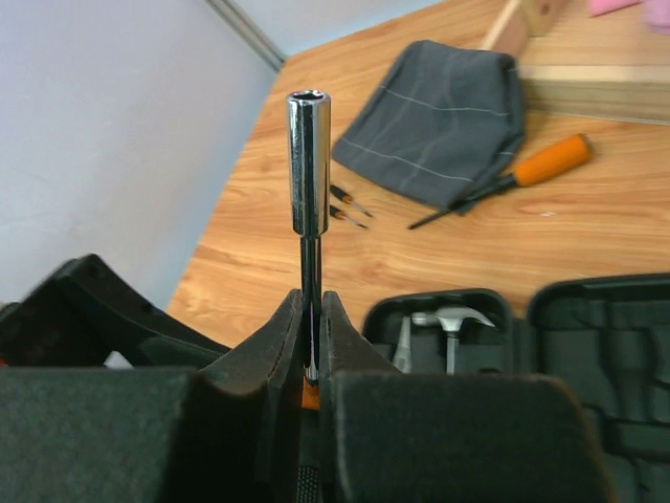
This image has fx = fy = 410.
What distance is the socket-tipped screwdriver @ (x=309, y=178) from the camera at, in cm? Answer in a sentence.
From the viewpoint of this photo, the socket-tipped screwdriver @ (x=309, y=178) is 9.7 cm away.
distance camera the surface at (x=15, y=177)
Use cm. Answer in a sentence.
In camera coordinates, the surface at (x=15, y=177) has a depth of 59.3 cm.
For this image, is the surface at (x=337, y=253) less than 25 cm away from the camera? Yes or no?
No.
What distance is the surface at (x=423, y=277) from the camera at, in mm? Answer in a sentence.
In this image, the depth of the surface at (x=423, y=277) is roughly 419 mm.
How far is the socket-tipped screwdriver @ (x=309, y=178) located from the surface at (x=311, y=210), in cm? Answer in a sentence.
A straight line from the socket-tipped screwdriver @ (x=309, y=178) to the surface at (x=311, y=210) would be 0.9 cm long.
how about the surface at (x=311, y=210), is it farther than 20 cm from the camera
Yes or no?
No.
